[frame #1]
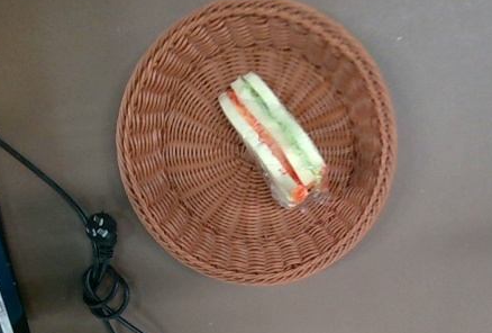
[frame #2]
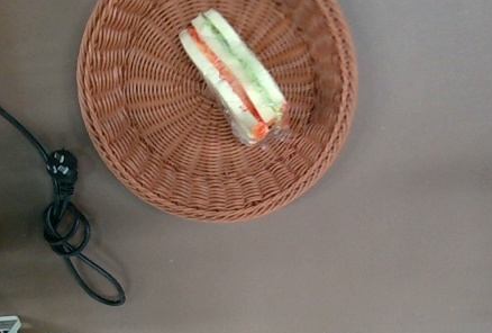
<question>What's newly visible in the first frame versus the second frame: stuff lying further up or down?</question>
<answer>Up.</answer>
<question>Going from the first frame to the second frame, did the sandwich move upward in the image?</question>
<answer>Yes.</answer>
